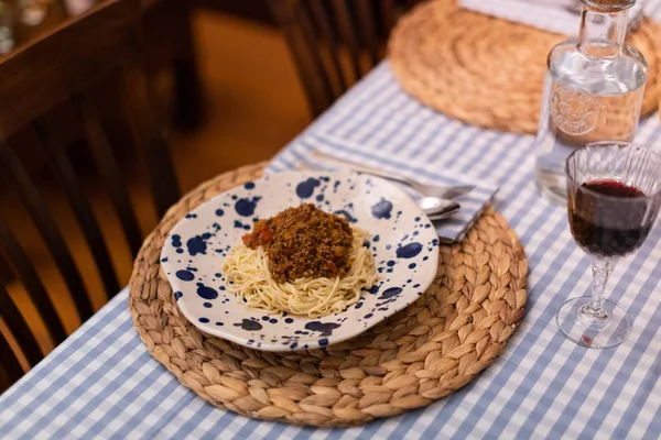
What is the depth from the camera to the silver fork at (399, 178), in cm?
115.4
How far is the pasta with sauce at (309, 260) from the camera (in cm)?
98.5
